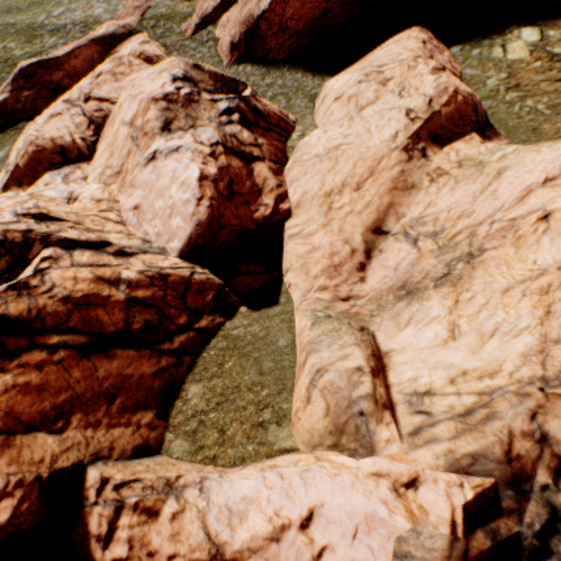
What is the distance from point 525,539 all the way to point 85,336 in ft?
55.0

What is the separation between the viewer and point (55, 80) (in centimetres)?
3728

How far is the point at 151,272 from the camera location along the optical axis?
62.7 feet

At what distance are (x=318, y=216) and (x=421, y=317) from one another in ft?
25.1

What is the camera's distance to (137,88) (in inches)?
1059

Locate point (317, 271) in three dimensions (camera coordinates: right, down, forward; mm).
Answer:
(1770, -357, 20384)

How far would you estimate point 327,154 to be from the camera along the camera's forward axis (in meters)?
23.8

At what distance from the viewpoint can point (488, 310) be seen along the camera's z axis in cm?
1588

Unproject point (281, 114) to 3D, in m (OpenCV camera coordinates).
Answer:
(0.08, -11.10, 29.45)

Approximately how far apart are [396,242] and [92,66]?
3341cm

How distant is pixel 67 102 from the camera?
31785mm

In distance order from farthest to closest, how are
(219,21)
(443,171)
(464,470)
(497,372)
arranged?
(219,21)
(443,171)
(497,372)
(464,470)

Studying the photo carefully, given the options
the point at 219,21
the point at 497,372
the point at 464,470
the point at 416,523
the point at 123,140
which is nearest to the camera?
the point at 416,523

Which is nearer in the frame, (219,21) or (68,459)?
(68,459)

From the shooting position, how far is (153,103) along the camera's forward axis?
24.6 m

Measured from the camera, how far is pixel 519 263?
16.0 m

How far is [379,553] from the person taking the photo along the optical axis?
11.7 metres

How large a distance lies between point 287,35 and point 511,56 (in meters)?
17.0

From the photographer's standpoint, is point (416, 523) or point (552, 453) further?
point (552, 453)

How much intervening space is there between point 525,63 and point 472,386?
27024mm

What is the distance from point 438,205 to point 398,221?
200 centimetres

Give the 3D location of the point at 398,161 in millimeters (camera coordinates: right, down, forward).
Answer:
(6217, -6174, 22835)

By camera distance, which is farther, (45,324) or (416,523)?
(45,324)
